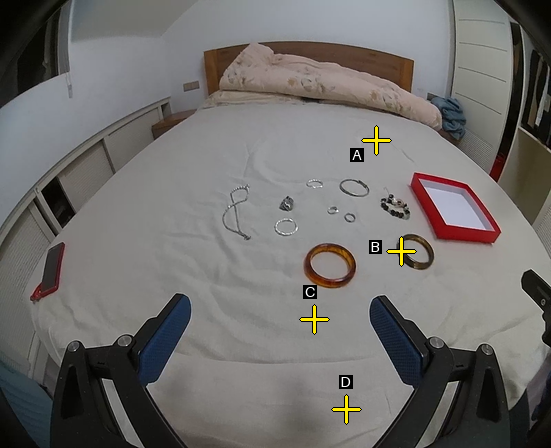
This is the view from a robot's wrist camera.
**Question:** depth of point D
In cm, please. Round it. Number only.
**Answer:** 16

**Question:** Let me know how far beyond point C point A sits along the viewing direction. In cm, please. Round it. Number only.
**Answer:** 45

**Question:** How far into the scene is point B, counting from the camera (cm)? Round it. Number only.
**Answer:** 32

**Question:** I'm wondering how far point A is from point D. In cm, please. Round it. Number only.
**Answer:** 83

